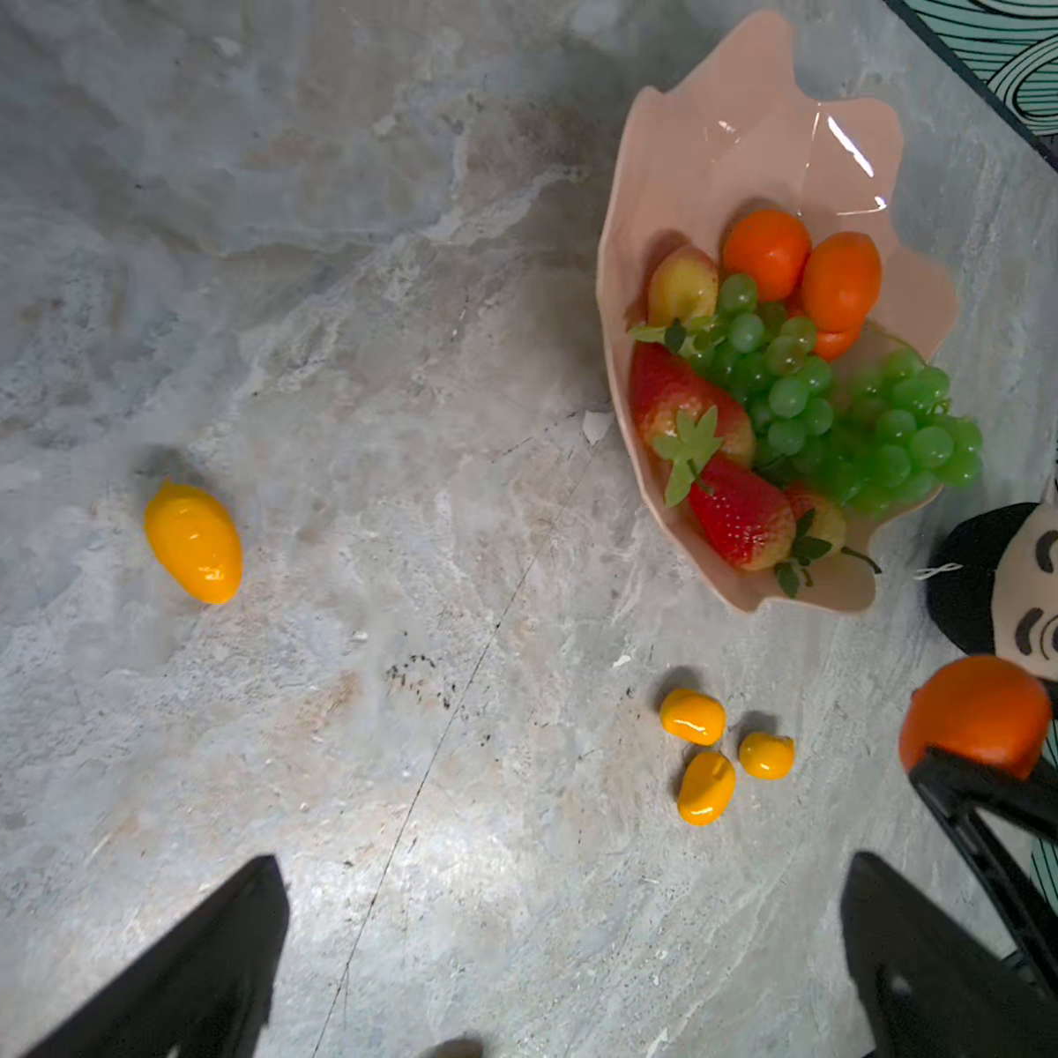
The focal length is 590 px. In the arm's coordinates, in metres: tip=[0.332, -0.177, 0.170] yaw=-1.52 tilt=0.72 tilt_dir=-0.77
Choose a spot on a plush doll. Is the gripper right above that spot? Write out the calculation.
Plush doll: pixel (1031, 587)
Spot straight below the gripper: (343, 677)
Gap right in the image ~ 0.425 m
Gap up in the image ~ 0.020 m
Image right, in the arm's axes = (cos(yaw), sin(yaw)) = (cos(-1.52), sin(-1.52)) = (0.051, -0.999)
Image up, in the arm's axes = (-sin(yaw), cos(yaw)) = (0.999, 0.051)
Move = gap right * image right + gap up * image up = 0.425 * (0.051, -0.999) + 0.020 * (0.999, 0.051) = (0.042, -0.424) m
Target = tip + move = (0.332, -0.177) + (0.042, -0.424) = (0.374, -0.601) m
Distance to move = sqrt(0.042**2 + (-0.424)**2) = 0.426 m
Lined up (within 0.02 m)? 0.426 >= 0.02, so no
